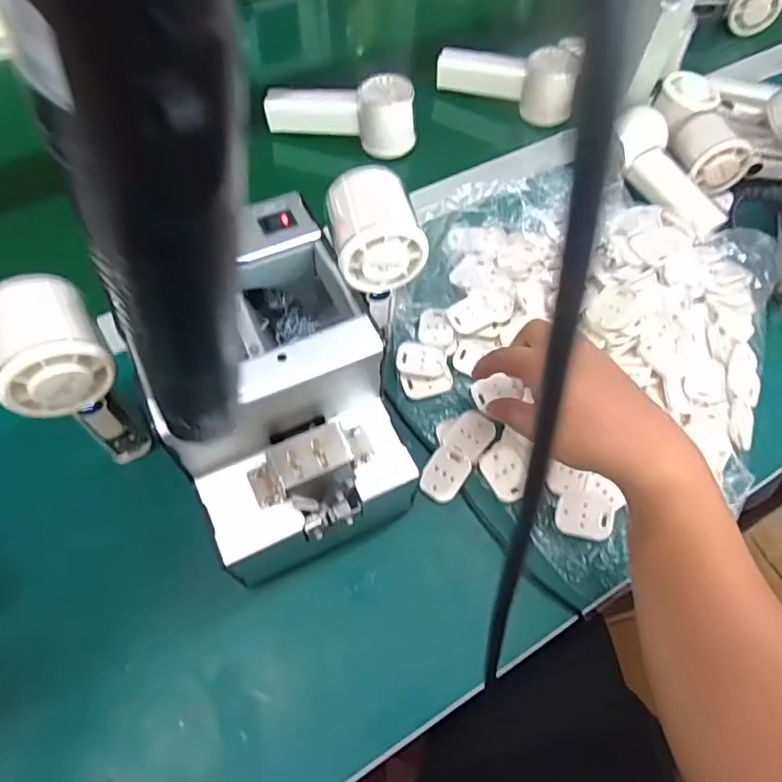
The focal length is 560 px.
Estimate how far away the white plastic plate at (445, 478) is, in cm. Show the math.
Opposite edges: (460, 450), (429, 498)
Actual span ≈ 4.2 cm
Span in pixels = √((460 − 429)² + (498 − 450)²) = 57 px
Distance from the camera = focal length × actual span / span in pixels = 560 × 4.2 / 57 = 41.3 cm
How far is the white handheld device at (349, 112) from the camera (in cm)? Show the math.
Opposite edges: (266, 121), (413, 116)
Actual span ≈ 14.7 cm
Span in pixels = √((413 − 266)² + (121 − 116)²) = 147 px
Distance from the camera = focal length × actual span / span in pixels = 560 × 14.7 / 147 = 56.0 cm
